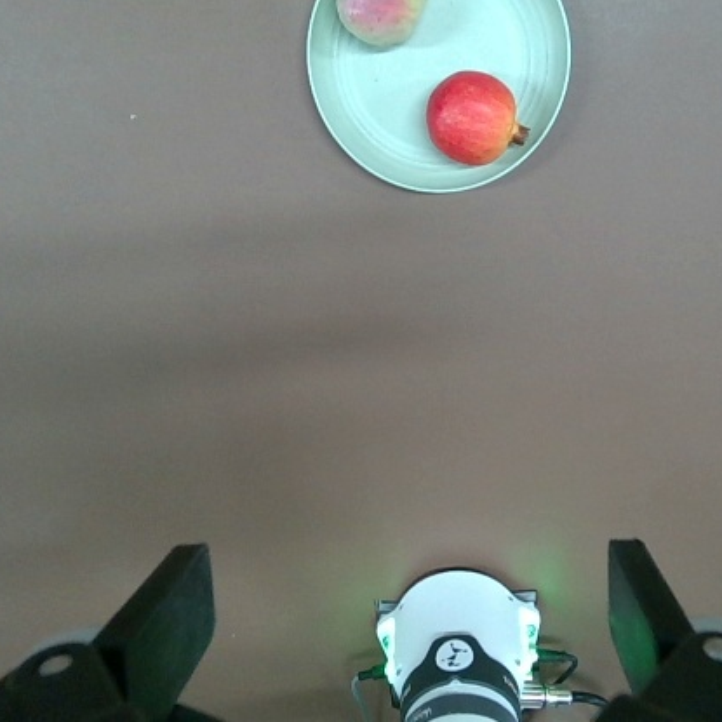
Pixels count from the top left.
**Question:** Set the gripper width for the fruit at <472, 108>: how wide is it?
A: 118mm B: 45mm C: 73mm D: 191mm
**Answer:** C: 73mm

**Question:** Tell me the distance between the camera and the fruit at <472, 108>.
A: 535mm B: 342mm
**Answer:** A: 535mm

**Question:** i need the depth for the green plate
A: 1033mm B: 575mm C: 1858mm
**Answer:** B: 575mm

